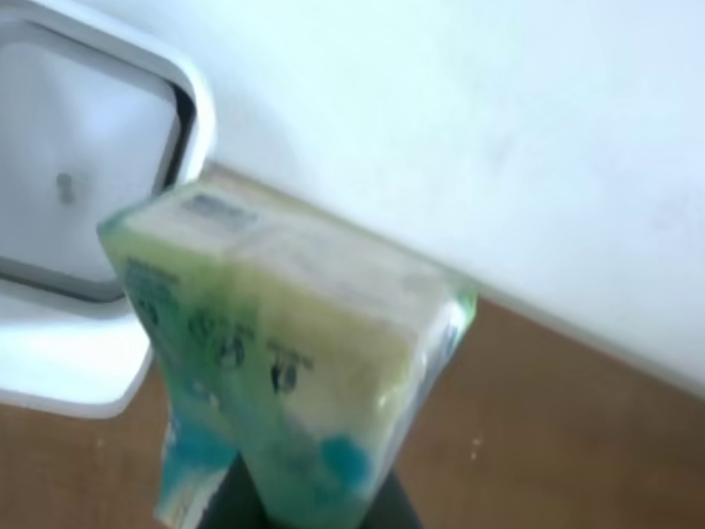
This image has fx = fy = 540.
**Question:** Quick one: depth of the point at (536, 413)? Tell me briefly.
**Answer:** About 33.3 centimeters.

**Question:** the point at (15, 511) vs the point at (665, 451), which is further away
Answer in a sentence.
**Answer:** It would be the point at (665, 451).

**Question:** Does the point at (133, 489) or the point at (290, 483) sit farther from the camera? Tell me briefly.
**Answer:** The point at (133, 489), by depth.

